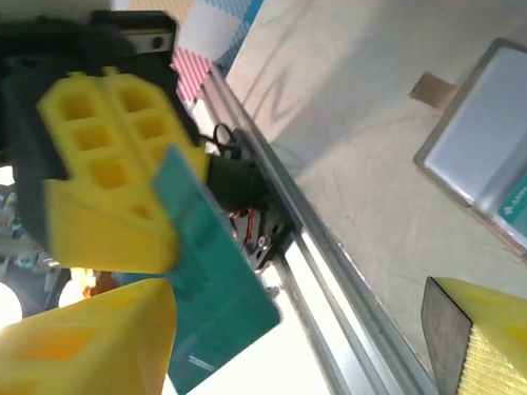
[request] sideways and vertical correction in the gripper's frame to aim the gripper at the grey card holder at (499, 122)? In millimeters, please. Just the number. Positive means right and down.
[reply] (129, 31)
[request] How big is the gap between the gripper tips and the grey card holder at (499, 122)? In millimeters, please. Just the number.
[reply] 218
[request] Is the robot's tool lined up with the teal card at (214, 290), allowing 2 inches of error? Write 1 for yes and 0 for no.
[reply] 1
